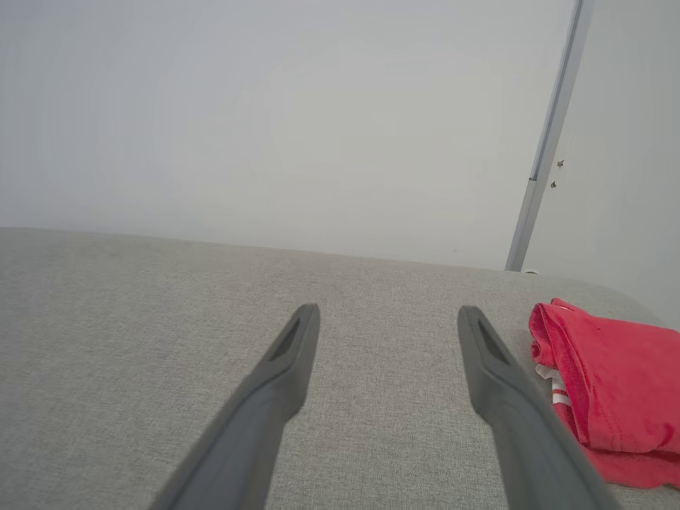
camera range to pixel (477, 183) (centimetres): 57.2
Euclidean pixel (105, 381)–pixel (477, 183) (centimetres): 54.7
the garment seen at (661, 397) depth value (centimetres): 21.2
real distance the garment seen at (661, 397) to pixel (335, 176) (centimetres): 50.8
